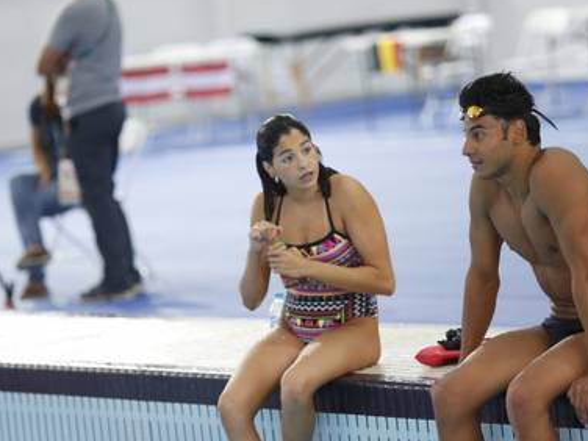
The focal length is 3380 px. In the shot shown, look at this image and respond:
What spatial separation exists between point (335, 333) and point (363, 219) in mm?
424

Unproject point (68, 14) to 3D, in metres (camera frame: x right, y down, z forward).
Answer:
(-1.18, -1.07, 17.60)

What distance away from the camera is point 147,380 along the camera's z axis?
11.7 metres

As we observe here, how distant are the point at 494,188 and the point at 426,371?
105cm

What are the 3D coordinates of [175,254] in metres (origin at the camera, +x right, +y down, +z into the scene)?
(-0.74, 0.21, 21.05)

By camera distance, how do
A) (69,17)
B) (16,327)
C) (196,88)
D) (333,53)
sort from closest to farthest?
1. (16,327)
2. (69,17)
3. (196,88)
4. (333,53)

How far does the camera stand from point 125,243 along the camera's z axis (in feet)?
59.1

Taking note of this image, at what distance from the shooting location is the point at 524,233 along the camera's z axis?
30.4 feet

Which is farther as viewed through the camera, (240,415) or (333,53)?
(333,53)

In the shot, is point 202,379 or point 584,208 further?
point 202,379

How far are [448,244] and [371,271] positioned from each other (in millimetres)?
8866

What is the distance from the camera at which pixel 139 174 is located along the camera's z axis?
32.3 m

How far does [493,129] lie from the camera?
9.05 meters

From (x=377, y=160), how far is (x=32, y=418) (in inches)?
662

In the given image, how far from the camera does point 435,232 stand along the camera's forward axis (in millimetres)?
20041

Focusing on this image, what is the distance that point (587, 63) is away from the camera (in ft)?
130

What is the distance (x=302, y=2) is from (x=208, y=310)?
33612 millimetres

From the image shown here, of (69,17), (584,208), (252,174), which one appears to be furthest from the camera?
(252,174)

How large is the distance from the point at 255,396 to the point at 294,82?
119ft

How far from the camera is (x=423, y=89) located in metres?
47.8

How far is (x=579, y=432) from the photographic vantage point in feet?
30.2

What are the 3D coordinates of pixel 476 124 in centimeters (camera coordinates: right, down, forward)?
(49, -26, 906)

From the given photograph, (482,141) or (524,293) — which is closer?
(482,141)
